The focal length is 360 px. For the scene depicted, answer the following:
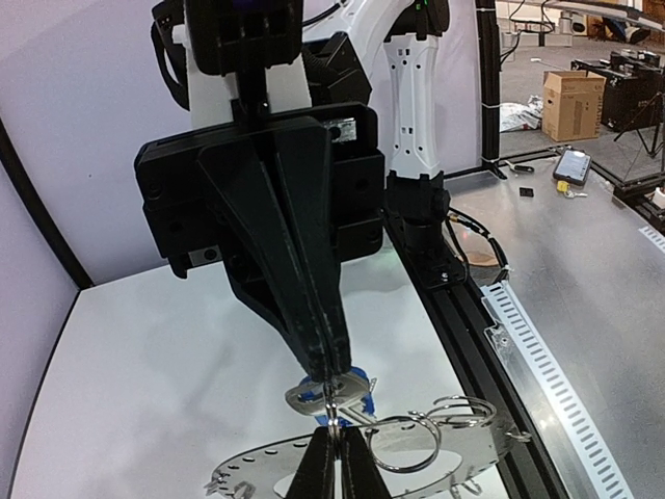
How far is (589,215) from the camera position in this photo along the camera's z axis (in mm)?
547

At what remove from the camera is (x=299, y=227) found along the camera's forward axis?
0.327 feet

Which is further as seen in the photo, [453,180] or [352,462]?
[453,180]

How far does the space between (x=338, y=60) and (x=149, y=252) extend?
2.206ft

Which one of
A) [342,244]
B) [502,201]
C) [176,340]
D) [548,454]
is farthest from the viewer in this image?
[502,201]

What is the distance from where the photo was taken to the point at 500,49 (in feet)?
1.875

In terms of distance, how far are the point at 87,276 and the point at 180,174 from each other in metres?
0.831

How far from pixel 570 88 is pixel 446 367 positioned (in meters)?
2.683

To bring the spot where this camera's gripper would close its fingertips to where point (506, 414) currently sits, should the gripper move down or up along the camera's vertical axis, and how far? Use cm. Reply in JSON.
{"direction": "down", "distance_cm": 13.2}

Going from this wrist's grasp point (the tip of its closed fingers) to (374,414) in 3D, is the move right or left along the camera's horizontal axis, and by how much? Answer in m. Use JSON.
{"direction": "right", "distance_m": 0.056}

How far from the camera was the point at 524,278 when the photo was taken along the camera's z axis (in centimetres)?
48.2

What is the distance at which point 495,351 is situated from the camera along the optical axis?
40.5 centimetres

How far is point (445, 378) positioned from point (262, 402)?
0.759 feet

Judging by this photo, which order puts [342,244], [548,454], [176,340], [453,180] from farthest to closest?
1. [453,180]
2. [176,340]
3. [548,454]
4. [342,244]

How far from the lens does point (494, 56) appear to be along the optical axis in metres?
0.583

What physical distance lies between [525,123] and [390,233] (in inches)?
101.09

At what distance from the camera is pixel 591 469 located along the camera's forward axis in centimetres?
25.3

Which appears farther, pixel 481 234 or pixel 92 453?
pixel 481 234

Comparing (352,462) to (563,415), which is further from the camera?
(563,415)

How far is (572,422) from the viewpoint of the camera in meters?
0.301

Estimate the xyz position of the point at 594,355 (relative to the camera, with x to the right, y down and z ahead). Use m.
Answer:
(0.347, 0.133, 0.352)

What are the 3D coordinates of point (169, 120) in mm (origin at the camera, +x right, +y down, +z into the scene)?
(-287, -243, 591)

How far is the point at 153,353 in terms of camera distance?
1.730 feet

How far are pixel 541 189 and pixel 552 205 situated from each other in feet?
0.200

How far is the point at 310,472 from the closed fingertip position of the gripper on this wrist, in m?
0.026

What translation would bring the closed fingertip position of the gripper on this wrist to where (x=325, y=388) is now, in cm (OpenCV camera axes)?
(-0.2, -1.1, 1.3)

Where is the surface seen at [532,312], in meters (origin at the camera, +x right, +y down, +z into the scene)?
(0.289, 0.085, 0.432)
